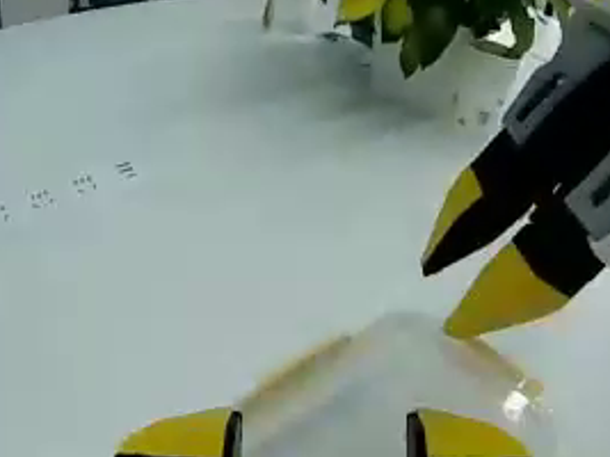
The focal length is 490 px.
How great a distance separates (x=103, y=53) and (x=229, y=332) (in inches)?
21.14

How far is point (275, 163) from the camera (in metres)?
0.46

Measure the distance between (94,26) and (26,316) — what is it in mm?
659

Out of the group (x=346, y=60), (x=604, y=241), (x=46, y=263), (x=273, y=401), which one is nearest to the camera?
(x=604, y=241)

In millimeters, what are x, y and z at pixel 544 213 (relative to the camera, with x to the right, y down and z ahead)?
(81, -4, 150)

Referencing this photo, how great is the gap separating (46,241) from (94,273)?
56 mm

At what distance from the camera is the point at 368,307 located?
331mm

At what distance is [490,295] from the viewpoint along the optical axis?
0.16 meters

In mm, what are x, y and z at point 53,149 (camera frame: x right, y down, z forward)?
(-251, -74, 432)

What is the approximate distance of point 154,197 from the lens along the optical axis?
395 millimetres

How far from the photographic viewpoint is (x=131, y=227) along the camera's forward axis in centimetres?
36.3

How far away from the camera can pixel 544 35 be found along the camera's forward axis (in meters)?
1.19

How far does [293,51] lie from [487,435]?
2.353 ft

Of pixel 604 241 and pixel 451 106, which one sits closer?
pixel 604 241

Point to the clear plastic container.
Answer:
[359, 389]

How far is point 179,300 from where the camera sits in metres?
0.31

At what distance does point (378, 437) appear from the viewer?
25.3 centimetres

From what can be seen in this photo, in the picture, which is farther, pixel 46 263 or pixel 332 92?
pixel 332 92
